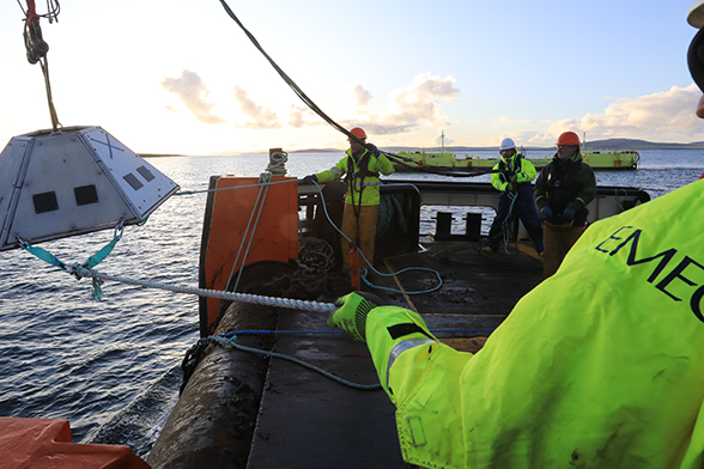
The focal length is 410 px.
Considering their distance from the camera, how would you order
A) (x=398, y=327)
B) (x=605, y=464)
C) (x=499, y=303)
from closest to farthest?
1. (x=605, y=464)
2. (x=398, y=327)
3. (x=499, y=303)

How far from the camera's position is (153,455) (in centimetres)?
304

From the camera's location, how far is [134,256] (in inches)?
756

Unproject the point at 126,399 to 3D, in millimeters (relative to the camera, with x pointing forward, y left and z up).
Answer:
(7369, 4119, -2983)

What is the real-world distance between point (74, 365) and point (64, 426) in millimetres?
8855

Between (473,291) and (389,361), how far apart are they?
5508mm

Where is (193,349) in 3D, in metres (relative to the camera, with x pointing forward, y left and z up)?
(4.71, 1.84, -1.33)

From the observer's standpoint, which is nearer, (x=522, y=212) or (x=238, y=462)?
(x=238, y=462)

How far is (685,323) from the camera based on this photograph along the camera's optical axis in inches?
27.5

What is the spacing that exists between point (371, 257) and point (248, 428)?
153 inches

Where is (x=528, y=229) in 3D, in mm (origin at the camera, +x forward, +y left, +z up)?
(8369, -3391, 127)

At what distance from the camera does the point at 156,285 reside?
2.84m

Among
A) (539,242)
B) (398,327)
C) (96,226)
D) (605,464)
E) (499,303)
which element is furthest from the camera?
(539,242)

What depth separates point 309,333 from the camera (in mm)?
4647

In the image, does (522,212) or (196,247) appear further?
(196,247)

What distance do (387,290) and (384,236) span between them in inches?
106

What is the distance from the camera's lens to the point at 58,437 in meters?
1.38

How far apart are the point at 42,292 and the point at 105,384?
322 inches

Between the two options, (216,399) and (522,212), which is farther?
(522,212)

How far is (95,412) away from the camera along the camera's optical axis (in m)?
6.96

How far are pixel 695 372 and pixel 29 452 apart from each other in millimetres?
1708

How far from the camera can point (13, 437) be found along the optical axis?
1327mm

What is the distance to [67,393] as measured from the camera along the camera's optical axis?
24.6 ft
